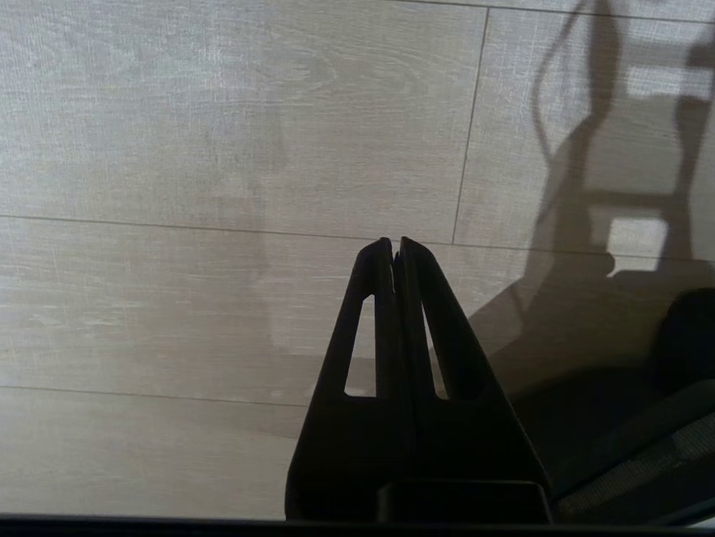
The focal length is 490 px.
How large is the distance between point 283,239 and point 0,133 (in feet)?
0.857

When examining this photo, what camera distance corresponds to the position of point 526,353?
49.9 cm

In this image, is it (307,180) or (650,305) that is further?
(650,305)

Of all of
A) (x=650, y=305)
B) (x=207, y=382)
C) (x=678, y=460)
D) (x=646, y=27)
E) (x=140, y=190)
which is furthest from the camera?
(x=207, y=382)

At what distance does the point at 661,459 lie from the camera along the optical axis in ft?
0.964

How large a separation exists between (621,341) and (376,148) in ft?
1.031

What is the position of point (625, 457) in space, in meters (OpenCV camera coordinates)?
(0.173, 0.121, 0.311)

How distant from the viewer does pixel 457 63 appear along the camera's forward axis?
15.44 inches

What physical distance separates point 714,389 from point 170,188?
0.440m

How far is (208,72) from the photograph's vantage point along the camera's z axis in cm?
39.7

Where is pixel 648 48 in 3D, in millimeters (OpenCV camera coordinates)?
(230, -174, 385)

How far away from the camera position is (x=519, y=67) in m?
0.393

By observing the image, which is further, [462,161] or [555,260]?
[555,260]

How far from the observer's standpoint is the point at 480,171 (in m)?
0.426

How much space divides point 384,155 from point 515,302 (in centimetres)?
19.3

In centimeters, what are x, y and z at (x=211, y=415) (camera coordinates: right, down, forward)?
(-16.3, 16.4, 54.0)

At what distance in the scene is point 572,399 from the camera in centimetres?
48.0

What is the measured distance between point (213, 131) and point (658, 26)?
36.6 cm

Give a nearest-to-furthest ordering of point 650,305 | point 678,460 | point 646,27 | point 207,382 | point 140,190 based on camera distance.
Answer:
point 678,460
point 646,27
point 140,190
point 650,305
point 207,382

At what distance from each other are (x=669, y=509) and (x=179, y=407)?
1.500ft

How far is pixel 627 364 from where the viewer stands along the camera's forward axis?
1.645ft

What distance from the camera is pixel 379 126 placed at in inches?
16.23
